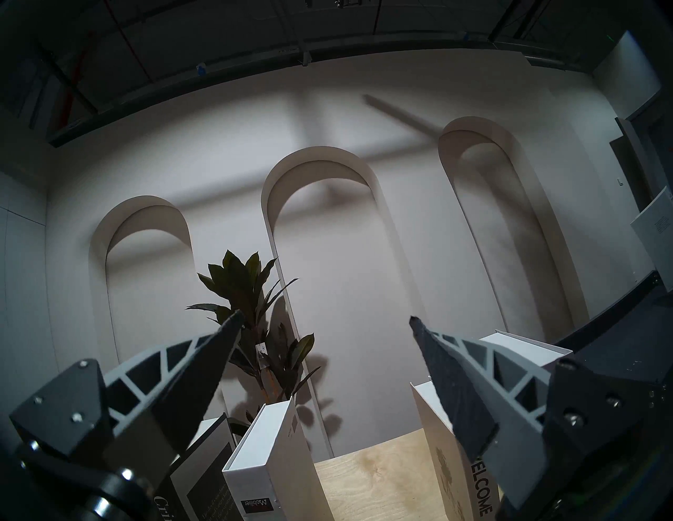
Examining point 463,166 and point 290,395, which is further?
point 463,166

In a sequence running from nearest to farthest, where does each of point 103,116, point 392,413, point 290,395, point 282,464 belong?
point 282,464, point 290,395, point 392,413, point 103,116

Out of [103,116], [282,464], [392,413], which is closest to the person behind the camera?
[282,464]

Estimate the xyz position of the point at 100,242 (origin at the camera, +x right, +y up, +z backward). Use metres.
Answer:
(-1.665, 0.116, -1.627)

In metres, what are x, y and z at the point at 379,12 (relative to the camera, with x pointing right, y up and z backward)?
(0.722, 3.534, -3.060)

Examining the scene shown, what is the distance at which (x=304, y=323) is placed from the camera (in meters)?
1.690

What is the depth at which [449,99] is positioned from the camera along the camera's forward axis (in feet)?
6.131

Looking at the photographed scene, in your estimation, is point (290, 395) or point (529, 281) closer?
point (290, 395)

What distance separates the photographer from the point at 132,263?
1.707 meters

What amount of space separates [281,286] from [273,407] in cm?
123.0

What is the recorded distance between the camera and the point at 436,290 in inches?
61.30

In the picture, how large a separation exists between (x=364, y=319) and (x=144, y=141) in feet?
6.775

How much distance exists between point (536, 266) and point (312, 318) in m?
1.764

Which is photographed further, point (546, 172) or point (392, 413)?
point (546, 172)

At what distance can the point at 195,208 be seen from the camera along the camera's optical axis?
161.2 cm

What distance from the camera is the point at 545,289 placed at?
1768mm

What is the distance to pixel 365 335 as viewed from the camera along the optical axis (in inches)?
66.05

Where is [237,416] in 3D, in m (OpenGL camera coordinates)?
(-0.533, -0.913, -1.380)

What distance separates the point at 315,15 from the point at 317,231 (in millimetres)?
3308

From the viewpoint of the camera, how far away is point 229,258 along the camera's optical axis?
120.5 cm

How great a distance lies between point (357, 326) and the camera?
1690 millimetres

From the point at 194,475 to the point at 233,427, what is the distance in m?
1.129

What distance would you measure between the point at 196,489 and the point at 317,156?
191.0 centimetres
